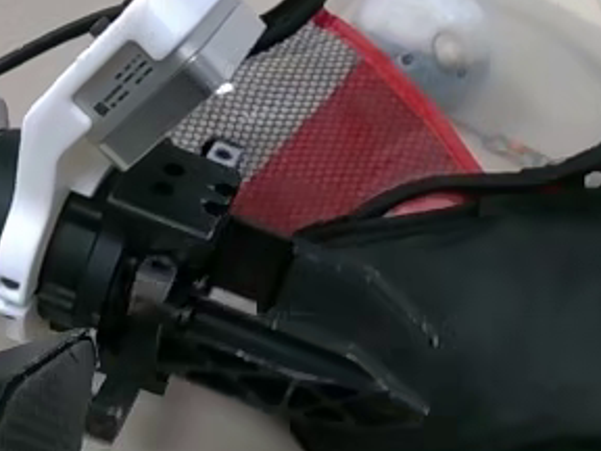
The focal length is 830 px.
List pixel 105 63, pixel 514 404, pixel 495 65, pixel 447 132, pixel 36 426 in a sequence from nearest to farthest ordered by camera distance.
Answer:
pixel 36 426 < pixel 105 63 < pixel 514 404 < pixel 447 132 < pixel 495 65

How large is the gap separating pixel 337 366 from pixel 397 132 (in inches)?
6.73

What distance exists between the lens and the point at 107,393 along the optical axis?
0.228m

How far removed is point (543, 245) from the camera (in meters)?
0.370

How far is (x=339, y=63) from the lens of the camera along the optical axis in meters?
0.389

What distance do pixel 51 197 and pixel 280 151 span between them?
0.538 ft

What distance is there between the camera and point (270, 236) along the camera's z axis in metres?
0.243

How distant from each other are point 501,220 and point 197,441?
0.592 ft

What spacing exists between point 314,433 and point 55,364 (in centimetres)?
19.3

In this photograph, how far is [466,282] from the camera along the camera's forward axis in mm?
343

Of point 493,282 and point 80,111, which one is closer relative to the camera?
point 80,111

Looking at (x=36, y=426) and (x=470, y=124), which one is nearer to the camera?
(x=36, y=426)

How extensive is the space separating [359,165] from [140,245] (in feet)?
0.542

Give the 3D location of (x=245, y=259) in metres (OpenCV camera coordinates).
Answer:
(-0.016, 0.011, 0.243)

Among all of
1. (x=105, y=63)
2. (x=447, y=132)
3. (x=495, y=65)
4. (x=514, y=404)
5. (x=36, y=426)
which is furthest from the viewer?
(x=495, y=65)

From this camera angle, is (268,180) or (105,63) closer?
(105,63)

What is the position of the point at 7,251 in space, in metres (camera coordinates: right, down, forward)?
(-0.078, 0.007, 0.215)

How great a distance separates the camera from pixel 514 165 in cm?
42.7

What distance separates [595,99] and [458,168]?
0.159 meters

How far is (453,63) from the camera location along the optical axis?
1.404 feet

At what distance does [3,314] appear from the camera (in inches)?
8.81

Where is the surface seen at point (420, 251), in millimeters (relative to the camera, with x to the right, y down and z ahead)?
(51, 12, 351)

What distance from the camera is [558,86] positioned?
0.497 m
